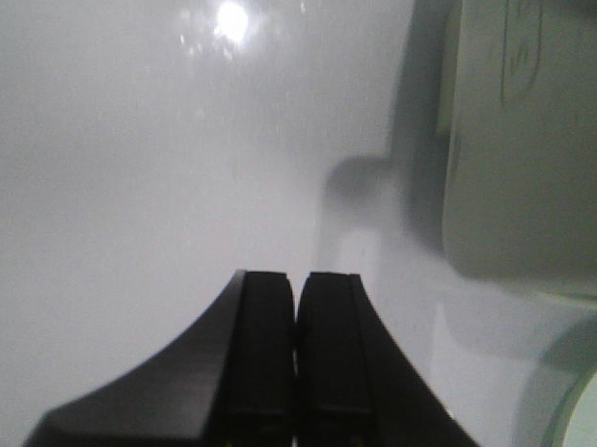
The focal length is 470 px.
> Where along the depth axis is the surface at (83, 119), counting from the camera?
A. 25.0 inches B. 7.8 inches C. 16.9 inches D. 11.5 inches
D
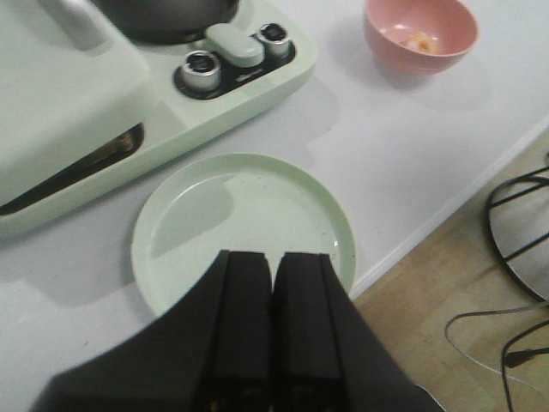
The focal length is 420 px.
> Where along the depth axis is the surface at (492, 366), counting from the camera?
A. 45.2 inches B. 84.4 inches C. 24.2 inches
A
